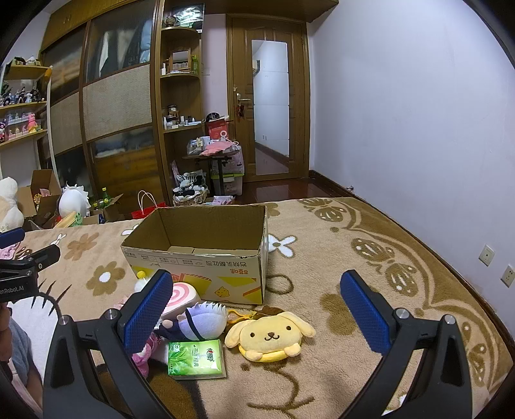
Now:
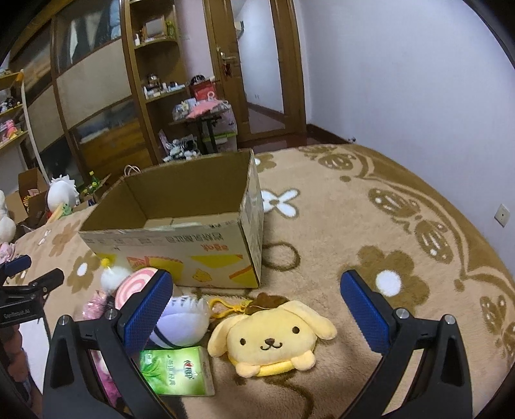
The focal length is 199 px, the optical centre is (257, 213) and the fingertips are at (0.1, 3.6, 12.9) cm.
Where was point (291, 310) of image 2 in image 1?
[285, 316]
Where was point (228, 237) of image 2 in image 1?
[249, 265]
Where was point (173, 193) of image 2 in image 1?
[198, 228]
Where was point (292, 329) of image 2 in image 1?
[286, 327]
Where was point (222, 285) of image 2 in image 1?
[236, 301]
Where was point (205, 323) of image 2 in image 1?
[224, 324]
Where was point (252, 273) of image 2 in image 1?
[260, 292]
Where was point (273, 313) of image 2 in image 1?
[273, 318]
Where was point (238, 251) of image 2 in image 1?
[254, 275]
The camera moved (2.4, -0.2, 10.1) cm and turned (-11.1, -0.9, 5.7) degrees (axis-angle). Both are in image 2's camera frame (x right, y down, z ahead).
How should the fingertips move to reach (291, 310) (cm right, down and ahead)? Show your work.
Same point in image 1: (285, 316)
Lens distortion: too large to triangulate
Estimated depth ≈ 16.3 cm
Right of the camera ≈ 3.1 cm
Down from the camera ≈ 8.8 cm
From the fingertips = (right, down, depth) - fingertips = (3.1, 8.8, 16.3) - (0.1, 3.6, 12.9) = (3.0, 5.2, 3.4) cm
Is that point where the fingertips would close? no
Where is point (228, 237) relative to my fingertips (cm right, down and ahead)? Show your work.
Same point in image 1: (249, 265)
Lens distortion: too large to triangulate
Estimated depth ≈ 17.0 cm
Right of the camera = (x - centre x) * depth / focal length = (228 - 257) * 17.0 / 199 = -2.5 cm
Down from the camera = (y - centre y) * depth / focal length = (237 - 213) * 17.0 / 199 = 2.1 cm
From the fingertips = (right, down, depth) - fingertips = (-2.5, 2.1, 17.0) - (0.1, 3.6, 12.9) = (-2.6, -1.5, 4.1) cm
Is that point where the fingertips would close? no
